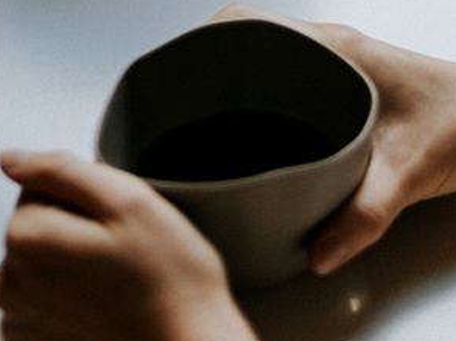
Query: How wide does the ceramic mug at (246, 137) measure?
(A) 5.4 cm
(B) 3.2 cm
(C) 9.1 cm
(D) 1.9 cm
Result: (C) 9.1 cm
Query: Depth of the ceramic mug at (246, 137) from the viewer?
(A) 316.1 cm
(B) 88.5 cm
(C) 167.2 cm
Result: (B) 88.5 cm
